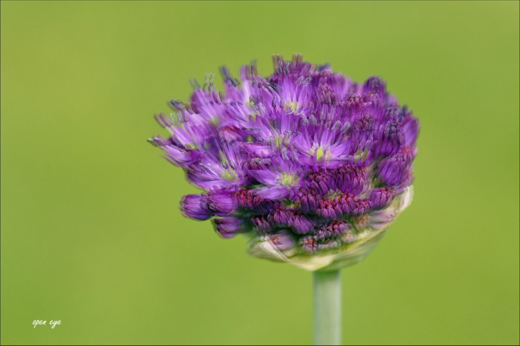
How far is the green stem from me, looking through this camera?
Roughly 8.2 inches

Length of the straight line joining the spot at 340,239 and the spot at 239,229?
Roughly 0.9 inches

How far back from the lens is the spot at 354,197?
Roughly 7.3 inches

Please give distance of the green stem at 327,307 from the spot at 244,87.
Roughly 2.3 inches

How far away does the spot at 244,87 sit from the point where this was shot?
Roughly 7.7 inches

